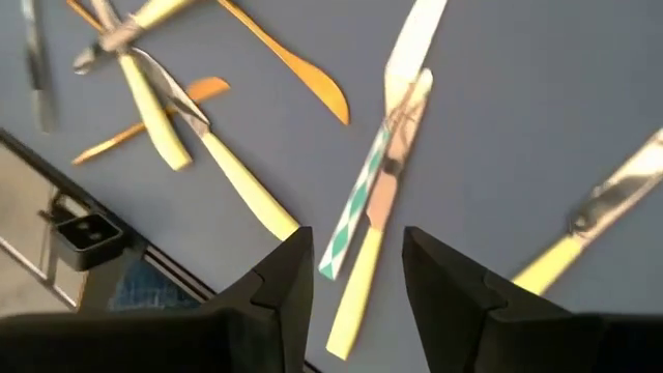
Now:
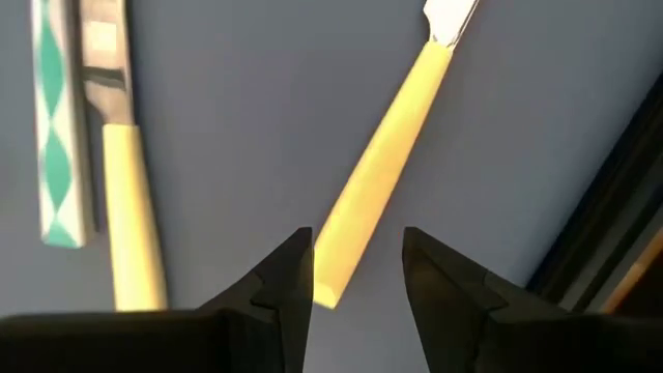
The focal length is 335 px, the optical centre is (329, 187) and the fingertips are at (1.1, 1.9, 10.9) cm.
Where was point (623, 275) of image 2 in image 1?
out of view
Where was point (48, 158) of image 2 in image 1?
[338, 234]
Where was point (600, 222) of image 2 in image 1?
out of view
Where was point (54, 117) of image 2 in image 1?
[350, 219]
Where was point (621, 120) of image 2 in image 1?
out of view
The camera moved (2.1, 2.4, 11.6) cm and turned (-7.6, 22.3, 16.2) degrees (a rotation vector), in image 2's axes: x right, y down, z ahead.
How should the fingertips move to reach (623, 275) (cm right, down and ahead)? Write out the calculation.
Match in image 1: out of view, so can't triangulate
Estimated depth ≈ 14.7 cm
Right of the camera ≈ 13.1 cm
Down from the camera ≈ 3.9 cm
Offset = (right, down, depth) − fingertips = (13.1, 3.9, 14.7) − (1.1, 1.9, 10.9) = (12.0, 2.0, 3.8) cm
Would the fingertips close on that exact spot? no
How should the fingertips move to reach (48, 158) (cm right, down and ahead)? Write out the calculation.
Match in image 1: (338, 234)
Lens distortion: small
With the camera's turn undone = (338, 234) rotated by (7.6, -22.3, -16.2) degrees = (212, 205)
Shift in x = 212 − 48 = 164 px
Pixels from centre = 212 − 329 = -117 px
Depth = (focal length × move right − pixels from centre × move ahead) / shift = (335 × 2.1 − (-117) × 11.6) / 164 = (703.5 − (-1357.2)) / 164 = 2060.7 / 164 = 12.6 cm
Right of the camera = (x − centre x) × depth / focal length = (48 − 329) × 12.6 / 335 = -10.6 cm
Down from the camera = (y − centre y) × depth / focal length = (158 − 187) × 12.6 / 335 = -1.1 cm
Offset = (right, down, depth) − fingertips = (-10.6, -1.1, 12.6) − (1.1, 1.9, 10.9) = (-11.7, -3.0, 1.7) cm
Would the fingertips close on that exact spot? no
